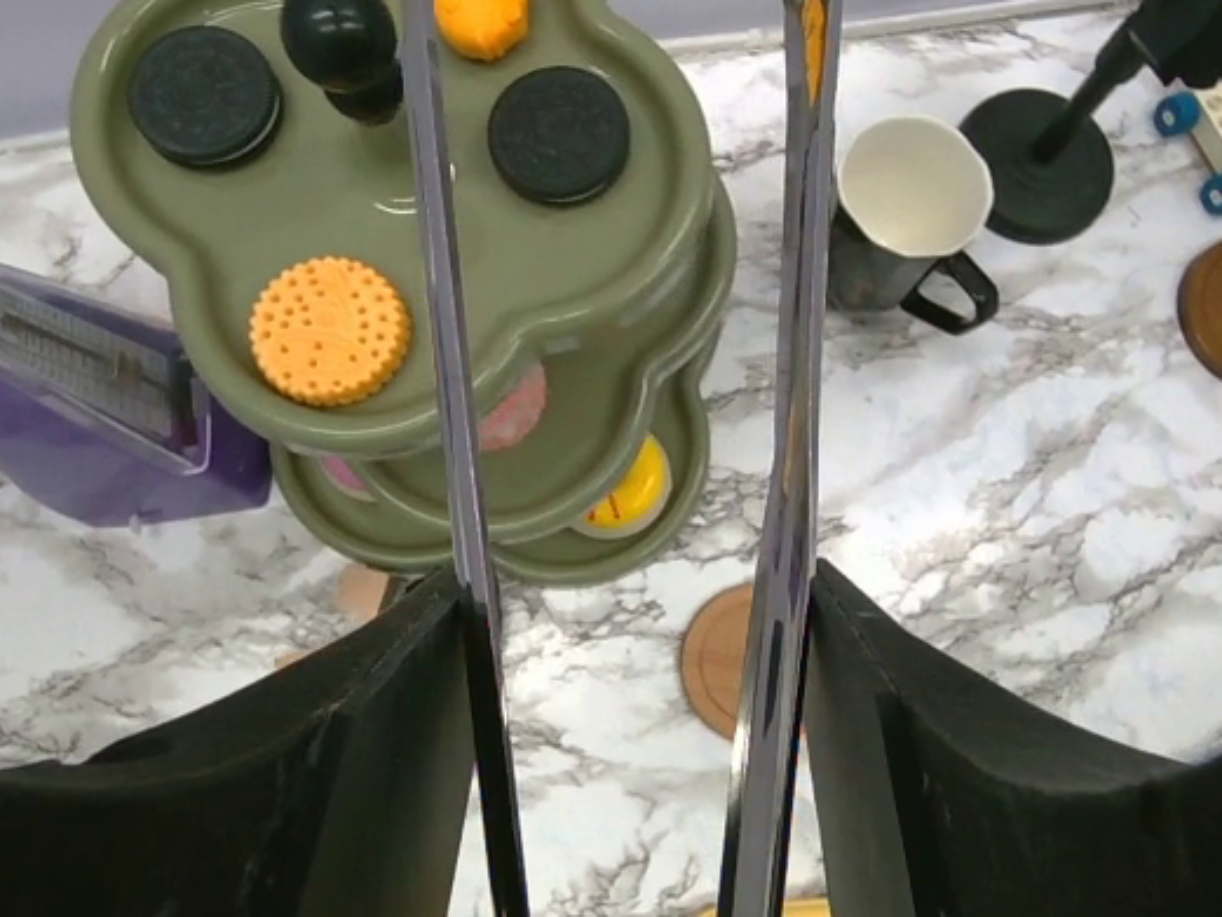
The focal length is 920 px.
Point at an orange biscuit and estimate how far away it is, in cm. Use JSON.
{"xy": [331, 324], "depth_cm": 28.4}
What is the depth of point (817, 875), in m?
0.499
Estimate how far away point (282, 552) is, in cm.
51.8
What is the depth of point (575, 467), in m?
0.398
